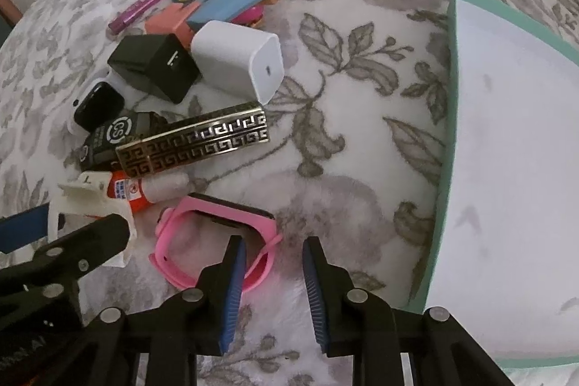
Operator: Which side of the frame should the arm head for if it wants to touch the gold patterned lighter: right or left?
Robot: Left
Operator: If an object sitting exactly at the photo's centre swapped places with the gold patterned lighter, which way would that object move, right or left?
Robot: Left
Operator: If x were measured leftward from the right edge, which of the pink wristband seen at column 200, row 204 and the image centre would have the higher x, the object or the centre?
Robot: The object
